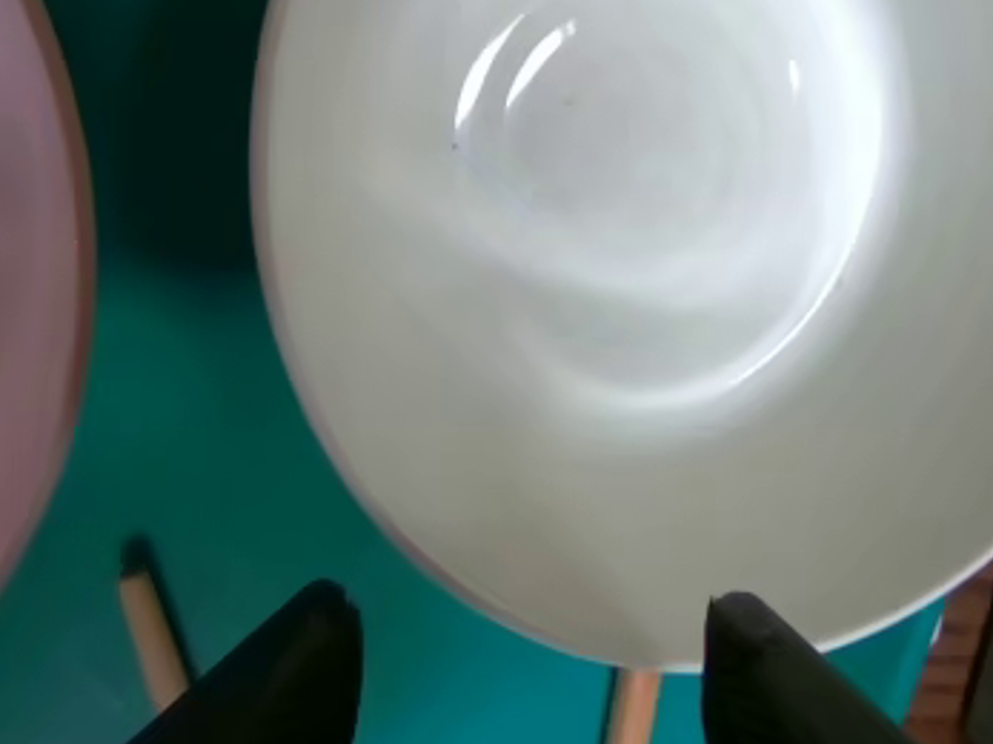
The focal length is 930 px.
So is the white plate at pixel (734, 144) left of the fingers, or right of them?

Right.

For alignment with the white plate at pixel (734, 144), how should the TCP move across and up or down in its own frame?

Right 3.2 cm; up 3.0 cm.

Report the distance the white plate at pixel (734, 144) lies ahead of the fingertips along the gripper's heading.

About 7.3 cm.

